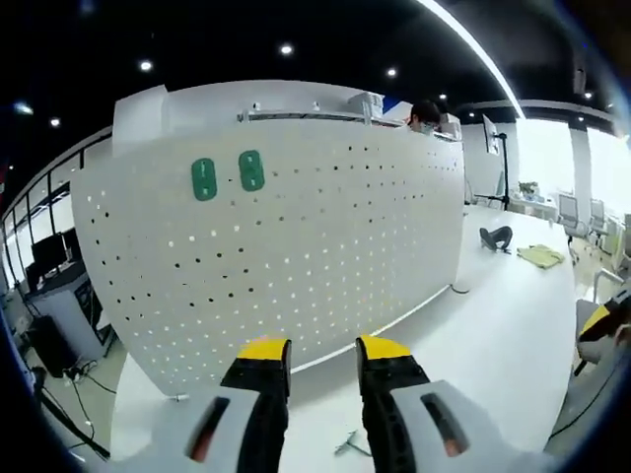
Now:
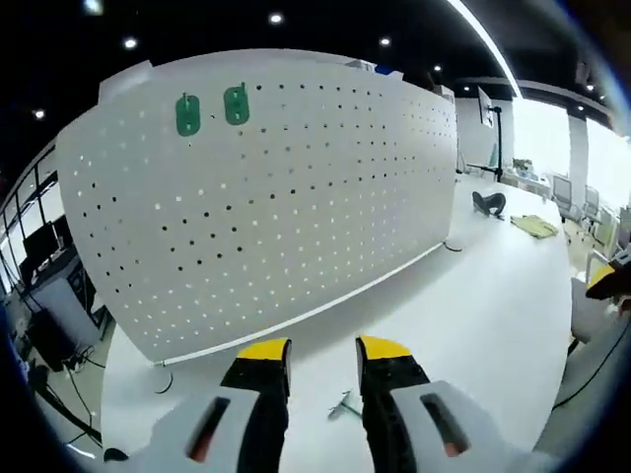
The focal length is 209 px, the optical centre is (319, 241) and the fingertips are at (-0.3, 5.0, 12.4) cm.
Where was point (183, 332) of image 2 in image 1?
[192, 363]
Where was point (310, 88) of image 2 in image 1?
[322, 150]
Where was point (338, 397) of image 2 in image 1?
[343, 437]
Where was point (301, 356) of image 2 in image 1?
[306, 400]
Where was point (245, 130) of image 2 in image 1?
[261, 196]
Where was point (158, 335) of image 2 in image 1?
[166, 364]
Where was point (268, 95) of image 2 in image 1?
[282, 159]
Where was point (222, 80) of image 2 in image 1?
[236, 143]
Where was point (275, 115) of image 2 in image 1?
[289, 180]
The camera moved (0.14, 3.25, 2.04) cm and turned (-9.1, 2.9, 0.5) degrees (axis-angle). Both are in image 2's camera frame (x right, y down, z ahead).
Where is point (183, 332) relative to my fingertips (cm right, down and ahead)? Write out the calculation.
Same point in image 1: (192, 363)
Lens distortion: too large to triangulate
Depth by eye ~ 22.8 cm
Right of the camera ~ -19.2 cm
Down from the camera ~ 12.9 cm
From the fingertips = (right, down, depth) - fingertips = (-19.2, 12.9, 22.8) - (-0.3, 5.0, 12.4) = (-18.9, 7.9, 10.4) cm
Between the fingers? no
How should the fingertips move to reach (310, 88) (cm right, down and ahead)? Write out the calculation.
Same point in image 1: (322, 150)
Lens distortion: too large to triangulate
Depth by eye ~ 19.9 cm
Right of the camera ~ -1.2 cm
Down from the camera ~ -18.1 cm
From the fingertips = (right, down, depth) - fingertips = (-1.2, -18.1, 19.9) - (-0.3, 5.0, 12.4) = (-0.9, -23.1, 7.5) cm
Between the fingers? no
